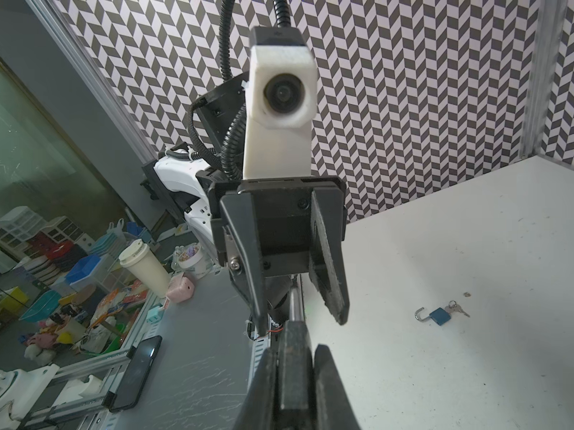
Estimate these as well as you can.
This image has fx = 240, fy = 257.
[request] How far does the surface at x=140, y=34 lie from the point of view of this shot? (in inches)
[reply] 22.0 inches
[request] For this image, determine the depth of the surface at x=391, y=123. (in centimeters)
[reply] 66.8 centimeters
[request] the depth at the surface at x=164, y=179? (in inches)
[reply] 16.9 inches
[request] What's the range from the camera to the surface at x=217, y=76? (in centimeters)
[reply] 60.3 centimeters
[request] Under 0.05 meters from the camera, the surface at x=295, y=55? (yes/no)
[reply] no
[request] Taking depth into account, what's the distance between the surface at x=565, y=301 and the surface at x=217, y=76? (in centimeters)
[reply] 80.4 centimeters
